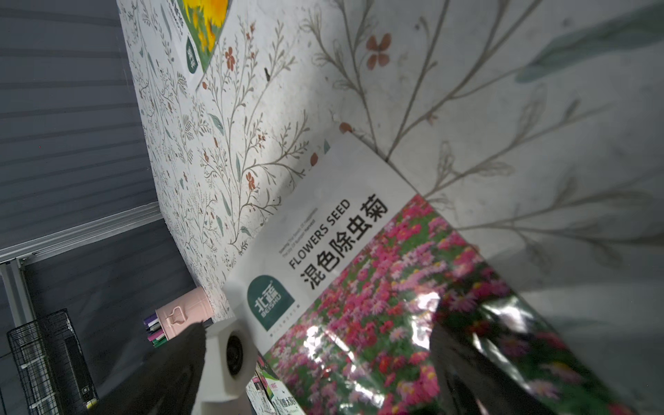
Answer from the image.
Query: Which way, leftward or rightward in the camera's view, must the yellow-flower packet seen at x=201, y=28 be slid to knock into the pink-flower packet seen at x=377, y=287?
Result: rightward
Query: Scanning this photo from bottom to top, which do you reach first, the yellow-flower packet seen at x=201, y=28 or the pink-flower packet seen at x=377, y=287?
Result: the pink-flower packet
Query: In the camera image, which way should you not move to go from the pink-flower packet seen at x=377, y=287 toward the yellow-flower packet seen at x=201, y=28, left or right?
Result: right
Query: Scanning this photo from top to bottom, which of the pink-flower packet seen at x=377, y=287 or the yellow-flower packet seen at x=201, y=28 do you reach last?
Result: the pink-flower packet
